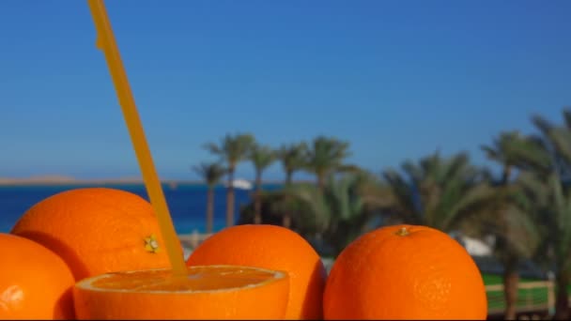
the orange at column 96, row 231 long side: 7.2cm.
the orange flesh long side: 8.1cm.
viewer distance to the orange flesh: 42.0cm.
